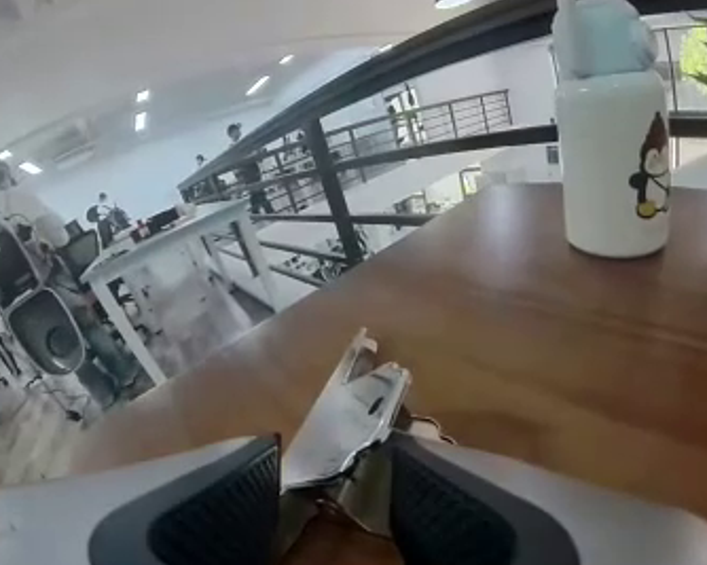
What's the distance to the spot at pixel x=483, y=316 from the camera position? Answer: About 20.1 centimetres.
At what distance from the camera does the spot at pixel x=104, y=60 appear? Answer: About 232.3 centimetres.
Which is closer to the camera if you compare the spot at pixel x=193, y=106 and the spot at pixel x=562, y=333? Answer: The spot at pixel x=562, y=333.
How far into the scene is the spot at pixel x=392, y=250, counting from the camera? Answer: About 34.3 centimetres.
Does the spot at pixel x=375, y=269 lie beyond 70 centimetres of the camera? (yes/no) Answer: No.
